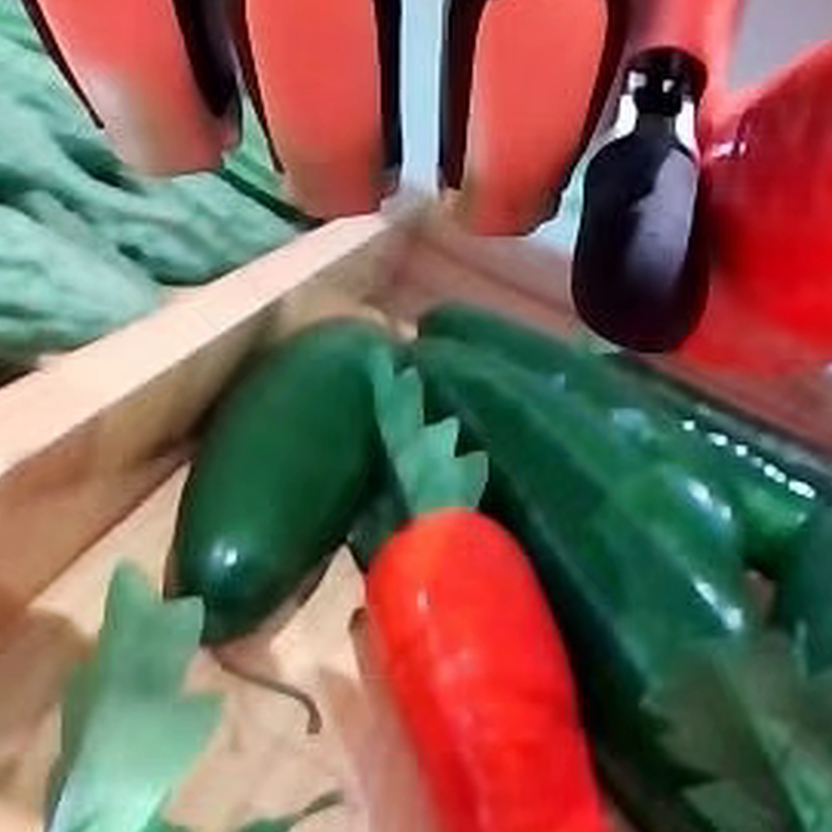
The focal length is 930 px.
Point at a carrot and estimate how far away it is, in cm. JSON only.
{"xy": [483, 686], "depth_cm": 18.1}
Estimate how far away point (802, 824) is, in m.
0.174
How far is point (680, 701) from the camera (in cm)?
19.5
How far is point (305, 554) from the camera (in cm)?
22.6
